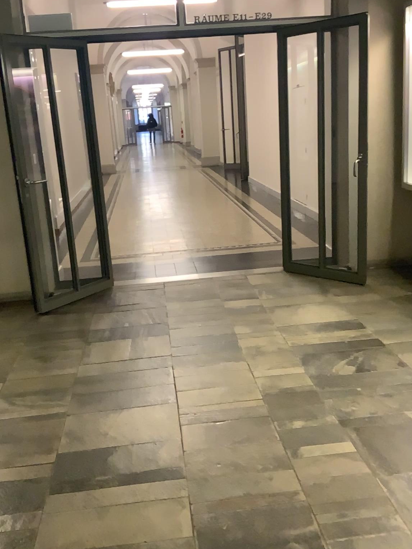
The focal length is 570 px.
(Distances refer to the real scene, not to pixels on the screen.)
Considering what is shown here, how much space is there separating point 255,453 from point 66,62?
343 cm

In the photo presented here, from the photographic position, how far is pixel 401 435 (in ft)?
8.67

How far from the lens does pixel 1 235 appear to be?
4802 mm

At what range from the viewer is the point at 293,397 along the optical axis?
304 cm

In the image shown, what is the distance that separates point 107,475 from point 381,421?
4.26ft

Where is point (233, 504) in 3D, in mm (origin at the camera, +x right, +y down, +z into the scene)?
(107, 891, 2259)

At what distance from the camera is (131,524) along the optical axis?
2188mm

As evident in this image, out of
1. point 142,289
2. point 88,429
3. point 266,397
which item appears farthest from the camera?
point 142,289

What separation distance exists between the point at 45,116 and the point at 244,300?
2134mm

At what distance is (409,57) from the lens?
4.55m

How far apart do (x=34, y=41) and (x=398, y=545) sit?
13.1ft

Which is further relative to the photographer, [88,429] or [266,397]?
[266,397]

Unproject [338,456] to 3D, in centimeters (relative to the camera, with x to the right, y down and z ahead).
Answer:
(57, 78, 252)

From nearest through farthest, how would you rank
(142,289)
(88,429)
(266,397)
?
(88,429)
(266,397)
(142,289)

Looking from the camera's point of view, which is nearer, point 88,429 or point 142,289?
point 88,429

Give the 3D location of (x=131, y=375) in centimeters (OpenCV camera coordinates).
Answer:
(-44, 59, 340)

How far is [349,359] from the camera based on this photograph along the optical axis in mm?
3443

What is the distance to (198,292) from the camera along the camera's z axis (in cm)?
483

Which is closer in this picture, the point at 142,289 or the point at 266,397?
the point at 266,397

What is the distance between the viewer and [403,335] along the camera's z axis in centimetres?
376

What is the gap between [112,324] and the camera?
4241mm

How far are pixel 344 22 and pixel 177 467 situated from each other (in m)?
3.94

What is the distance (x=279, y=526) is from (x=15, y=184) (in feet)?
10.9
